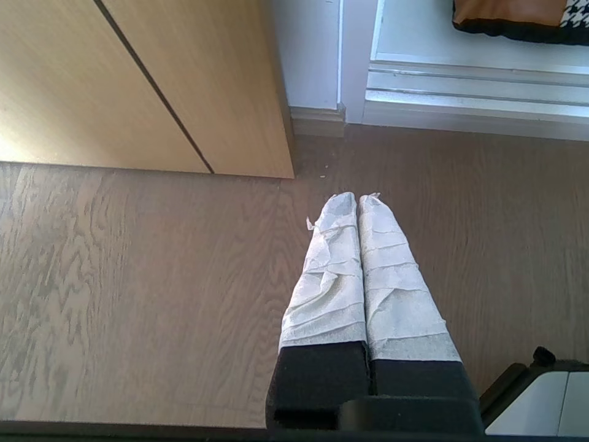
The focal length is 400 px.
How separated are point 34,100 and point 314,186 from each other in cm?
44.5

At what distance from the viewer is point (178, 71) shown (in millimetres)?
472

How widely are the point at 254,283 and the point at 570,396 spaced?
47.2 cm

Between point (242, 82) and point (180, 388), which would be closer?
point (242, 82)

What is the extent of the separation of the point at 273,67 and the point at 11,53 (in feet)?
0.983

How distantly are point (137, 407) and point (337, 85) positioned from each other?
61.7 centimetres

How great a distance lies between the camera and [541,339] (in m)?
0.641

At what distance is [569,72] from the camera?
71.3 centimetres

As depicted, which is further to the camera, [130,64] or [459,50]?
[459,50]

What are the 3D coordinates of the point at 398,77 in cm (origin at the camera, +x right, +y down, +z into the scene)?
(19.4, -26.8, 73.7)

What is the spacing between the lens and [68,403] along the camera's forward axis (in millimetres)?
664

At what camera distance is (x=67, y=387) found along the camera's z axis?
67.2 centimetres

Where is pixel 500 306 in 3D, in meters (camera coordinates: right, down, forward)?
(0.353, 0.145, 0.663)

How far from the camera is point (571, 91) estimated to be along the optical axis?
0.704m

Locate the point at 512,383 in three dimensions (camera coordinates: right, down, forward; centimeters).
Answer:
(24.2, 18.0, 42.7)

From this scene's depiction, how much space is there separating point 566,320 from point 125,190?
81.5 cm

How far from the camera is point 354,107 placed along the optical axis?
28.86 inches

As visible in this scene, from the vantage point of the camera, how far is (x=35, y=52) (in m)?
0.467

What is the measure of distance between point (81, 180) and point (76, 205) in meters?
0.050

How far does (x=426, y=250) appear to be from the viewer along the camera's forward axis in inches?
27.56
